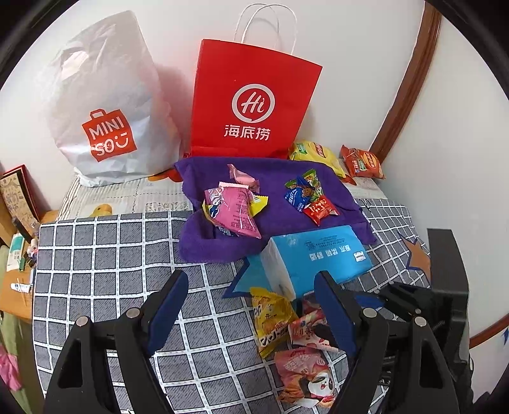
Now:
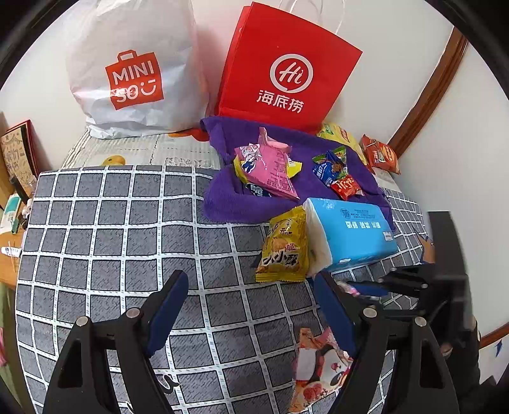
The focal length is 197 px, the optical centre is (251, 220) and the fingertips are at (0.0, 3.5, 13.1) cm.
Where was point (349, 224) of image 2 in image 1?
[314, 255]
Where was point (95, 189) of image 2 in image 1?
[89, 238]
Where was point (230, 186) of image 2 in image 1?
[198, 232]
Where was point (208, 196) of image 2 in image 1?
[181, 241]
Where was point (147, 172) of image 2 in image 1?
[130, 221]
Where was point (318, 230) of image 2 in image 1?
[281, 268]
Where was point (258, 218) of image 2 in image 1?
[227, 258]
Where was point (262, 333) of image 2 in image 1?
[234, 353]
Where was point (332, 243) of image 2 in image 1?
[295, 279]
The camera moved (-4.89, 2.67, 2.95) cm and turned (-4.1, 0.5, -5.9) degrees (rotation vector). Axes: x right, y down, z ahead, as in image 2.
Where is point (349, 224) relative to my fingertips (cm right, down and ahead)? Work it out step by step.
Same point in image 1: (314, 255)
Lens distortion: too large to triangulate
Depth by eye ≈ 22.0 cm
Right of the camera ≈ 12.1 cm
Down from the camera ≈ 0.4 cm
From the fingertips = (right, down, depth) - fingertips = (12.1, 0.4, 22.0) - (0.0, 3.5, 13.1) = (12.1, -3.1, 8.9) cm
Would closing now pinch that exact spot? no
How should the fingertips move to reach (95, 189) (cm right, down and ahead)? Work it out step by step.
Same point in image 1: (89, 238)
Lens distortion: too large to triangulate
Depth by eye ≈ 19.2 cm
Right of the camera ≈ -20.2 cm
Down from the camera ≈ -4.0 cm
From the fingertips = (right, down, depth) - fingertips = (-20.2, -4.0, 19.2) - (0.0, 3.5, 13.1) = (-20.2, -7.5, 6.1) cm
Would closing now pinch that exact spot? no
